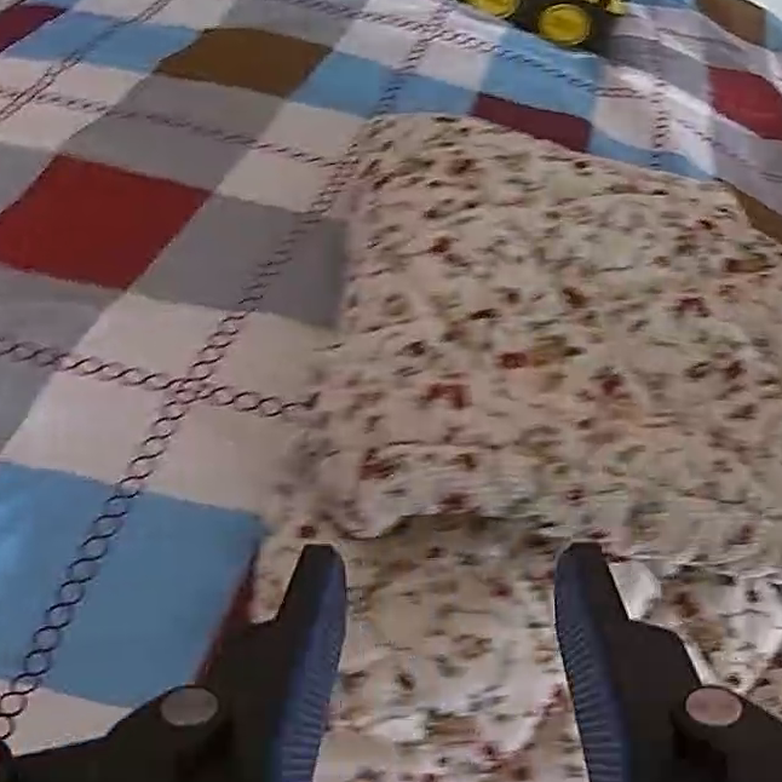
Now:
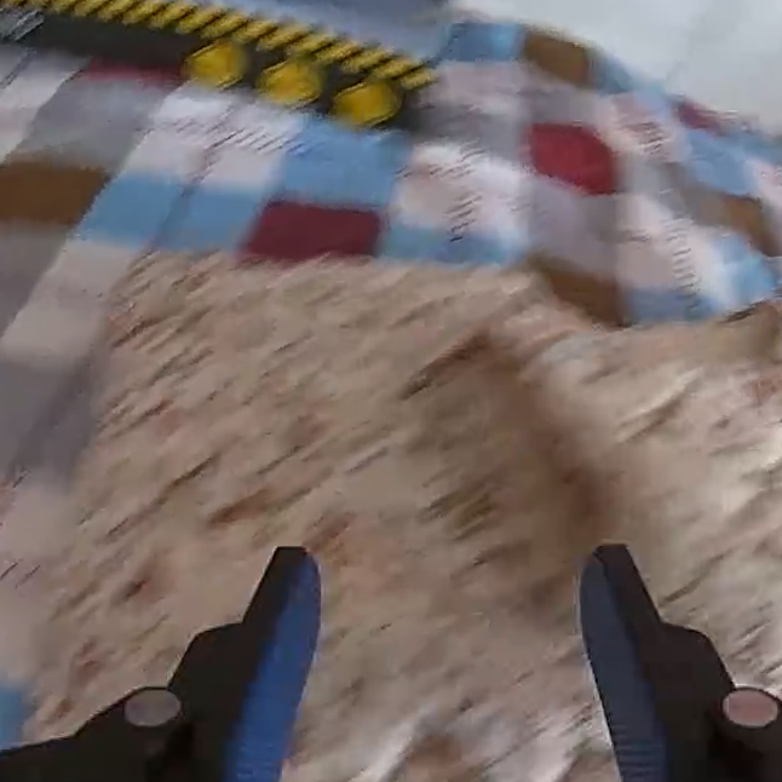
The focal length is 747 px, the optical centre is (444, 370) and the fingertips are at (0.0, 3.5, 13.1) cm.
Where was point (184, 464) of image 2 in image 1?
[469, 304]
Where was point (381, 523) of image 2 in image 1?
[646, 387]
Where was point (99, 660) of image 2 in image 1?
[388, 462]
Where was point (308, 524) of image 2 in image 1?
[587, 378]
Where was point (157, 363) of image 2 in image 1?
[426, 206]
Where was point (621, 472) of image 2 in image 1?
out of view
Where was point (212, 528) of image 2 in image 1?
[497, 368]
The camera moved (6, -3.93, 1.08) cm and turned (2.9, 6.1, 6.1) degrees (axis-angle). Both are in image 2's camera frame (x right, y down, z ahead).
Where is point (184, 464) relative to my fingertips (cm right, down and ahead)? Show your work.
Same point in image 1: (469, 304)
Lens distortion: small
Without the rotation = (469, 304) rotated by (-2.9, -6.1, -6.1) degrees = (384, 344)
Shift in x = 384 - 184 = 200 px
Pixels from centre = 384 - 444 = -60 px
Depth = (focal length * move right - pixels from centre * move ahead) / shift = (747 * 6 - (-60) * 1.08) / 200 = (4482 - (-64.8)) / 200 = 4546.8 / 200 = 22.7 cm
Right of the camera ≈ -8.3 cm
Down from the camera ≈ 3.0 cm
From the fingertips = (right, down, depth) - fingertips = (-8.3, 3.0, 22.7) - (0.0, 3.5, 13.1) = (-8.3, -0.5, 9.6) cm
Between the fingers? no
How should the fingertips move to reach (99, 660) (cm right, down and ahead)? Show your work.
Same point in image 1: (388, 462)
Lens distortion: too large to triangulate
Depth by eye ≈ 17.4 cm
Right of the camera ≈ -9.3 cm
Down from the camera ≈ 7.8 cm
From the fingertips = (right, down, depth) - fingertips = (-9.3, 7.8, 17.4) - (0.0, 3.5, 13.1) = (-9.3, 4.3, 4.3) cm
Between the fingers? no
